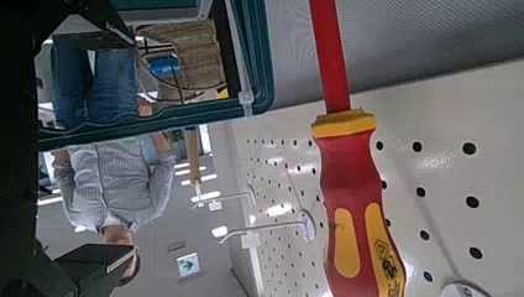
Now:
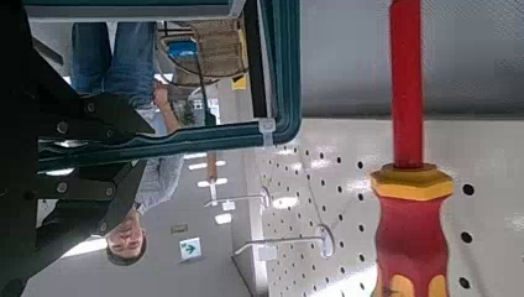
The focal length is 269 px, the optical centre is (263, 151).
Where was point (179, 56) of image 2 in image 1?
[162, 72]
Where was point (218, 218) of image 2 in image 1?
[214, 231]
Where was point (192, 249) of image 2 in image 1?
[190, 265]
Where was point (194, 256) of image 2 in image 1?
[193, 272]
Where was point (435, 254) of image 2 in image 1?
[367, 182]
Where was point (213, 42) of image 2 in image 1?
[193, 55]
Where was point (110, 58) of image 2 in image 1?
[91, 79]
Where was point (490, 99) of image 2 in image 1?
[429, 65]
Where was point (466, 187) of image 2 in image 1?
[415, 144]
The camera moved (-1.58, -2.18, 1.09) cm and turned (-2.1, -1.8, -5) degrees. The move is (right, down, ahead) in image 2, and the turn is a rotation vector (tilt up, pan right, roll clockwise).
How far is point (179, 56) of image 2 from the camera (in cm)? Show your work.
Match in image 1: (162, 72)
Lens distortion: small
Without the rotation = (162, 72) rotated by (2.1, 1.8, 5) degrees = (178, 54)
Shift in y = 54 - 56 = -2 px, too small to triangulate
Estimated depth ≈ 219.1 cm
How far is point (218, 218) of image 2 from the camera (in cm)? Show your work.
Match in image 1: (214, 231)
Lens distortion: small
Without the rotation = (214, 231) rotated by (2.1, 1.8, 5) degrees = (217, 216)
Shift in y = 216 - 218 = -2 px, too small to triangulate
Estimated depth ≈ 360.3 cm
